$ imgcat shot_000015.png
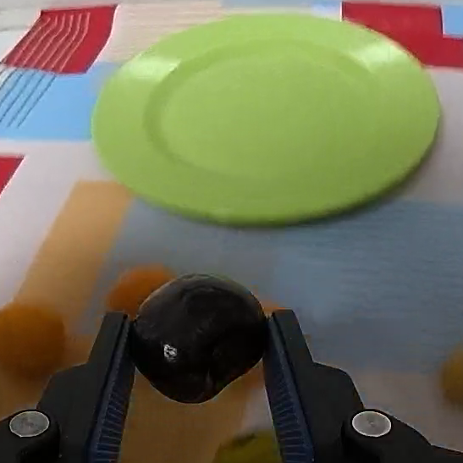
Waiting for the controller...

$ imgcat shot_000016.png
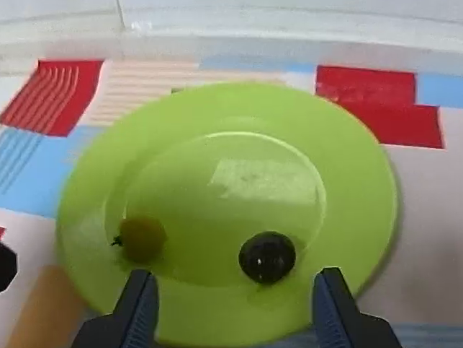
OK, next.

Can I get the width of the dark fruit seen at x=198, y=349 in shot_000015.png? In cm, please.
2.9 centimetres

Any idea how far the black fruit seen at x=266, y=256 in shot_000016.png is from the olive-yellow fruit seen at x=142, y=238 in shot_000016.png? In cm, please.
7.3 centimetres

